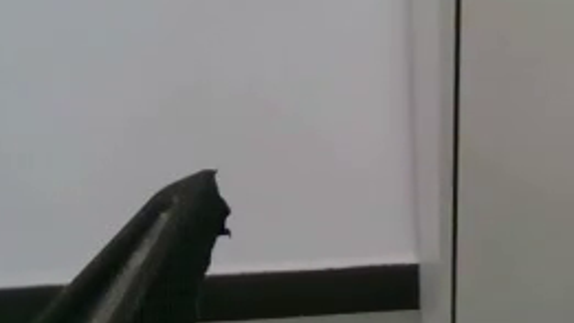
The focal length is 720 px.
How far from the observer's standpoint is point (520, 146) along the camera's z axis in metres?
0.457

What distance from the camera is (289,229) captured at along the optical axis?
840 millimetres

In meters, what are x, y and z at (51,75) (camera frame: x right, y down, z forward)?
(-0.225, -0.082, 0.770)

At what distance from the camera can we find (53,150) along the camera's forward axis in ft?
2.657

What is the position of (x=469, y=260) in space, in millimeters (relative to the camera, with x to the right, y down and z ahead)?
(131, 72, 506)

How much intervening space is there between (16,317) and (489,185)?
64.6cm

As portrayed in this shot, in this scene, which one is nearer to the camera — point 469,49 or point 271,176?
point 469,49

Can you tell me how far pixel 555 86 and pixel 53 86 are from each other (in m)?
0.520

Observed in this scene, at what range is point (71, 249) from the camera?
0.868 meters

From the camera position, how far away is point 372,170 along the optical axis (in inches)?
31.33

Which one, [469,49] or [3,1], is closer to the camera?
[469,49]

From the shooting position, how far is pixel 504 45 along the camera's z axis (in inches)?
16.59

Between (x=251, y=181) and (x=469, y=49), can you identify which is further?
(x=251, y=181)

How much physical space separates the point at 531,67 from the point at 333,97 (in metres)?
0.343

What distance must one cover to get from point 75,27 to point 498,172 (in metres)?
0.455

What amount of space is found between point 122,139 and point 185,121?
70 millimetres

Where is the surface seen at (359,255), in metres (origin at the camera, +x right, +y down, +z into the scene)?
(0.085, 0.113, 0.852)

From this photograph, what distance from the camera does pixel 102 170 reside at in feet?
2.683

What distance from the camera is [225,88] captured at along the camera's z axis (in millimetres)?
761

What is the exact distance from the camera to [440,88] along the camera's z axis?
43.5 cm

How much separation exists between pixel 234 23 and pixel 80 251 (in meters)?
0.330
